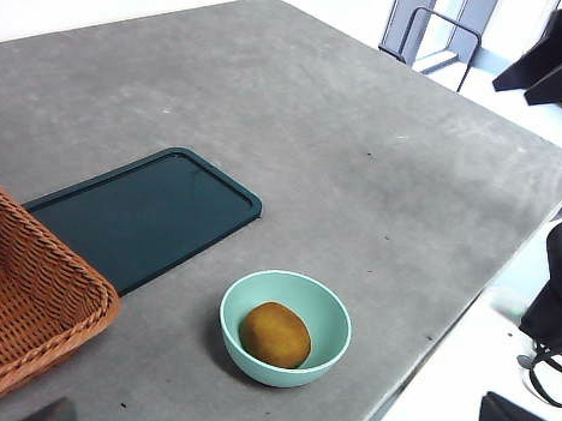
To get to the dark rectangular plate seen at column 142, row 217 in this view, which way must the mint-green bowl seen at column 310, row 299 slide, left or right?
1: left 2: right
1
Is the mint-green bowl seen at column 310, row 299 too wide to go between the gripper's fingers at their full opening of 300 mm?
1: No 2: Yes
1
Compared to the mint-green bowl seen at column 310, row 299, which way vertically is the dark rectangular plate seen at column 142, row 217 in the image, down or up?
1: down 2: up
2
